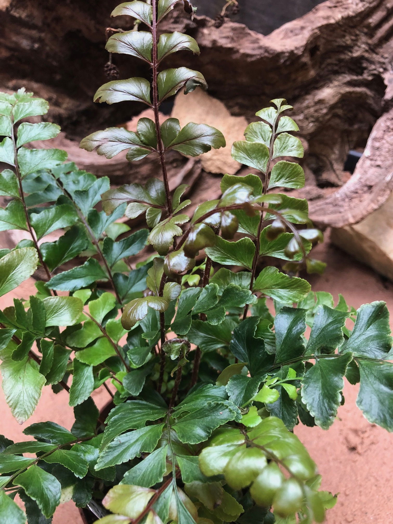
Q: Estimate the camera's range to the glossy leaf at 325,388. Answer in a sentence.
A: The depth at the glossy leaf at 325,388 is 8.3 inches.
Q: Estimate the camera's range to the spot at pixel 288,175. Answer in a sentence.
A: The depth at the spot at pixel 288,175 is 9.5 inches.
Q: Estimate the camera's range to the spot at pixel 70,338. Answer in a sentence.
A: The depth at the spot at pixel 70,338 is 10.8 inches.
